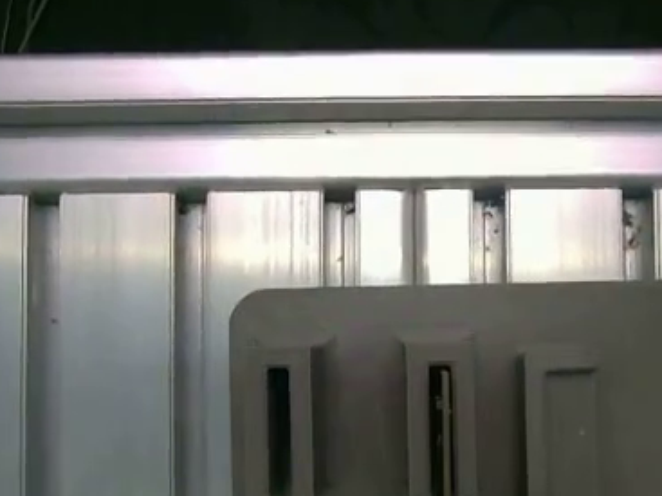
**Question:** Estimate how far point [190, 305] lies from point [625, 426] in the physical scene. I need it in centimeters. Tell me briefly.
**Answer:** Estimated: 11.8 centimeters.

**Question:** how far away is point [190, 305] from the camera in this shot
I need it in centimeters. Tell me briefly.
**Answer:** Estimated at 19.6 centimeters.

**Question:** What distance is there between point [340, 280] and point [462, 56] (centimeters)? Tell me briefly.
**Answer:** ~6.8 centimeters

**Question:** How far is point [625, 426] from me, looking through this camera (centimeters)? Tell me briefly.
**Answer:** The camera is 17.0 centimeters from point [625, 426].

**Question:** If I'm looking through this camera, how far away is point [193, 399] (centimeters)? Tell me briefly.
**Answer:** Its depth is about 19.1 centimeters.

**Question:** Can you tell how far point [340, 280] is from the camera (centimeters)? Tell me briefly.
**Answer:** I'd say 19.2 centimeters.

